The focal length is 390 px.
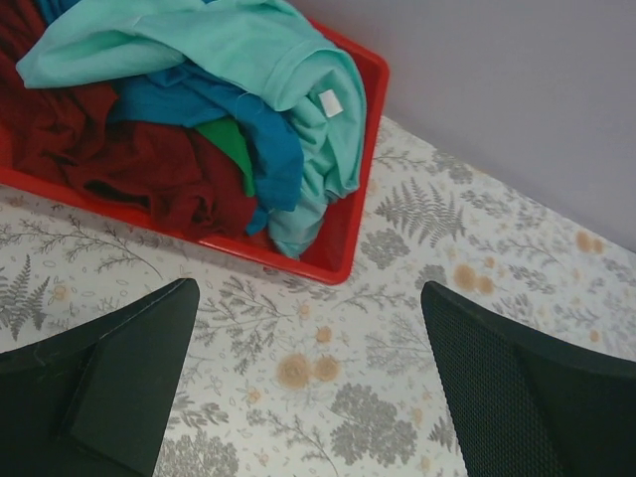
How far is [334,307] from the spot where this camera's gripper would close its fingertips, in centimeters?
33.2

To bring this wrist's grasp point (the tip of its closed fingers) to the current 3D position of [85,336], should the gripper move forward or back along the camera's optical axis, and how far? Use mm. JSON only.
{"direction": "back", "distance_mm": 61}

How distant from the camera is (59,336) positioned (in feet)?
0.29

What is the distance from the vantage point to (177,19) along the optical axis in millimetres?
314

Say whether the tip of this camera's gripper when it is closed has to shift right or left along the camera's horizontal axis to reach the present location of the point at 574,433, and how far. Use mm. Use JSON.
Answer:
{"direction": "right", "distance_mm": 44}

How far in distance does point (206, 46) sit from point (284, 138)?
0.10 m

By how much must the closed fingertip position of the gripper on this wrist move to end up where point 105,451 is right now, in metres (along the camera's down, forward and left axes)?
(0.028, -0.064, 0.044)

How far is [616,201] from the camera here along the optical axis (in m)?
0.62

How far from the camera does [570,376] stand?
0.206 ft

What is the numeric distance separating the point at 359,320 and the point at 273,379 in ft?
0.42

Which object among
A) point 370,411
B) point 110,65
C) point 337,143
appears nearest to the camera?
point 110,65

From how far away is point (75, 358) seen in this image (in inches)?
2.96

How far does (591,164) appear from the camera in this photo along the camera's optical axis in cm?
56.1

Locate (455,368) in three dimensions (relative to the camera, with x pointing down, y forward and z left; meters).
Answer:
(0.037, 0.113, -0.042)

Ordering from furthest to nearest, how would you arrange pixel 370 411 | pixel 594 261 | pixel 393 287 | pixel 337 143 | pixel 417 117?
pixel 594 261 > pixel 417 117 > pixel 393 287 > pixel 370 411 > pixel 337 143

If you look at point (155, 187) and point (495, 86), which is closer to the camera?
point (155, 187)

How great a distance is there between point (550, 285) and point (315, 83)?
0.52 m

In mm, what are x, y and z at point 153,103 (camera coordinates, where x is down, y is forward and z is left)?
(-122, 341, 138)

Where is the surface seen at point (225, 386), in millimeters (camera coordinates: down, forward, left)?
(152, 410, 90)

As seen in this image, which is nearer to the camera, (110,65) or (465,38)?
(110,65)

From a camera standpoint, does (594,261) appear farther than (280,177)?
Yes

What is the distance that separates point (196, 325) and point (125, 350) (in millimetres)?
331

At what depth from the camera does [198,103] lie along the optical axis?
1.106 ft

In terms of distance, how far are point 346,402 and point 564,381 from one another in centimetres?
42.7

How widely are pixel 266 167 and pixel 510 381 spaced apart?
0.952ft

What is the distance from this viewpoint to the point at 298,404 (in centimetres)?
43.6

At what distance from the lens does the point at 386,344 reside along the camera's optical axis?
0.49 meters
